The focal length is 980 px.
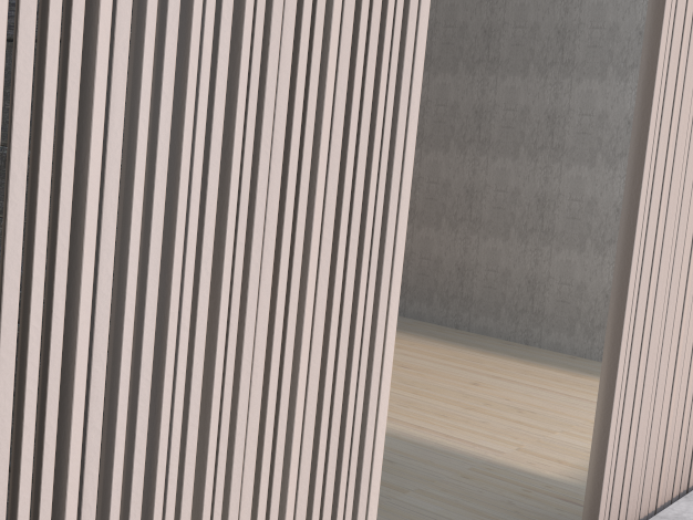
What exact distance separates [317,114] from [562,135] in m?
4.72

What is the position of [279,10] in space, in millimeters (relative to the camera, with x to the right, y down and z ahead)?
(-82, -306, 1197)

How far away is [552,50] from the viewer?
19.1 ft

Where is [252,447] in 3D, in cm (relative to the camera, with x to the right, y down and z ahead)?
(-12, 24, 129)

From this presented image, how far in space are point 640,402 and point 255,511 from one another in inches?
53.7

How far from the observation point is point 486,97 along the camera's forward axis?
6110 millimetres

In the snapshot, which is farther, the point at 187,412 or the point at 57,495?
the point at 187,412

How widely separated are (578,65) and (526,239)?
3.52ft

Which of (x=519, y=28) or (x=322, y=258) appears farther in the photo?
(x=519, y=28)

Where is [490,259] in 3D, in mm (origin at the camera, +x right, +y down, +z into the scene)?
(901, -4, 6133)

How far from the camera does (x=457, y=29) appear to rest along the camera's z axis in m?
6.22

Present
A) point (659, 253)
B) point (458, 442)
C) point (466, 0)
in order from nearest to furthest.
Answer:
1. point (659, 253)
2. point (458, 442)
3. point (466, 0)

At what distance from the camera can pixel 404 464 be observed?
3566 mm

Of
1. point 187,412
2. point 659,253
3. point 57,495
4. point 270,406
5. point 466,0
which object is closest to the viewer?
point 57,495

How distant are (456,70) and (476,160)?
1.97ft

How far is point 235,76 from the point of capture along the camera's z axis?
1.18 meters

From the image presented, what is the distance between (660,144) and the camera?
226 centimetres

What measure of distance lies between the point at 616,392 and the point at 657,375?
25cm

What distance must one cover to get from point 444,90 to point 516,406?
2.50 m

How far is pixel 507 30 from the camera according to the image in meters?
6.00

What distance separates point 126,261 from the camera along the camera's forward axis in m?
1.08

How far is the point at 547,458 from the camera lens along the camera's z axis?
3798 mm
